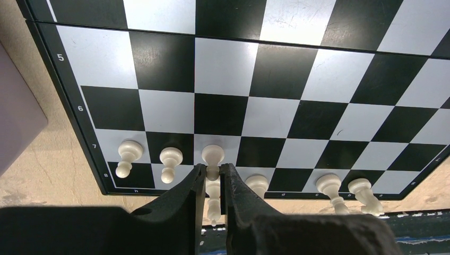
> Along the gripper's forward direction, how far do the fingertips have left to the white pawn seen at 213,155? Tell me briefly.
The approach-axis offset between the TCP and the white pawn seen at 213,155 is 11 millimeters.
